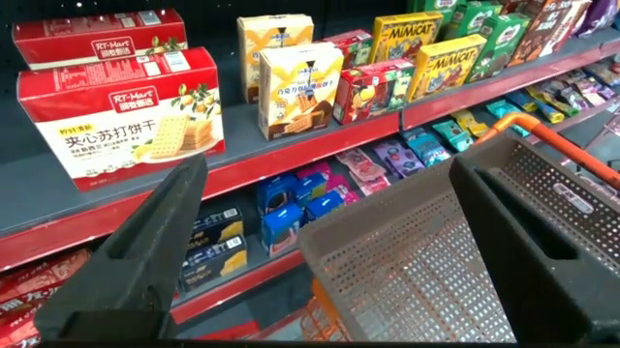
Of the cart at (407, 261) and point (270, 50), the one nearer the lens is point (270, 50).
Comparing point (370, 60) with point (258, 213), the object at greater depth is point (258, 213).
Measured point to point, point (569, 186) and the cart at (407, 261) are 14.6 in apart.
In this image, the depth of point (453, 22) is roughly 28.6 in.
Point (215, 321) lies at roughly 44.2 in from the camera.
